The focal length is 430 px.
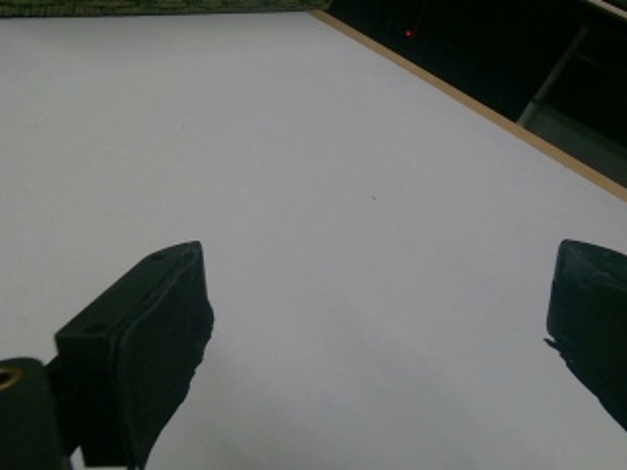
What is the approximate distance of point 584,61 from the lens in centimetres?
141.3

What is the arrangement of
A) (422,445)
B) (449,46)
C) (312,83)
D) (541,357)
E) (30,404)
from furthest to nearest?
(449,46) > (312,83) > (541,357) > (422,445) > (30,404)

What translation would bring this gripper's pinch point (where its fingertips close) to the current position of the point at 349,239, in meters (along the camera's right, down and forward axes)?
(0.003, -0.004, 0.116)

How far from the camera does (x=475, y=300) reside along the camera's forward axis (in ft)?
0.72

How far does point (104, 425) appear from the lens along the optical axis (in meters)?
0.07

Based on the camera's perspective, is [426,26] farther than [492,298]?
Yes

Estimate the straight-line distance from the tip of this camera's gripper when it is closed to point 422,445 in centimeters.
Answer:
8.7

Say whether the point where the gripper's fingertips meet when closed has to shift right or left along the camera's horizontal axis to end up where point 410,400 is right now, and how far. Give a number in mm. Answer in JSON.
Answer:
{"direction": "right", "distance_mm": 22}

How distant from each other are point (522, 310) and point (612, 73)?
5.215 feet

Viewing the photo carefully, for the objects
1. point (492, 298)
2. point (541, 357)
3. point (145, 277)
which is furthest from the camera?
point (492, 298)

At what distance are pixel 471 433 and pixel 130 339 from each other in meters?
0.15

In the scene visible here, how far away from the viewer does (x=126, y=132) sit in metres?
0.24

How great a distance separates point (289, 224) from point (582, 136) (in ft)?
5.37

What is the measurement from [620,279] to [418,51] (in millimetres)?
1974

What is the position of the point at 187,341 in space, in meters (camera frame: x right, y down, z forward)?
(-0.025, 0.021, 0.085)

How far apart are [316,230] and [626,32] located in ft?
3.44

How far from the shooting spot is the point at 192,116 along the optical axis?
27.1 centimetres

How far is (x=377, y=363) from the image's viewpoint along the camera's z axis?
17.5cm

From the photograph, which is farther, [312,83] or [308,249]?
[312,83]

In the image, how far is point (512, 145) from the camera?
388mm

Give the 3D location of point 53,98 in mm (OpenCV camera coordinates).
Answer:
(-143, -75, 244)

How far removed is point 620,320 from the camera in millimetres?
68

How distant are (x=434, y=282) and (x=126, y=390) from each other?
180 millimetres

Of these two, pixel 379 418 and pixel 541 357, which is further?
pixel 541 357

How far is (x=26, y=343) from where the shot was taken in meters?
0.14

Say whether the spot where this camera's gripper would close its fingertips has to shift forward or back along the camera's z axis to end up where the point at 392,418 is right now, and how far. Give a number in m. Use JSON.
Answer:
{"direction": "forward", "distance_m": 0.048}

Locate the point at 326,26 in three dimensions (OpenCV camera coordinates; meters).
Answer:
(0.015, -0.238, 0.485)
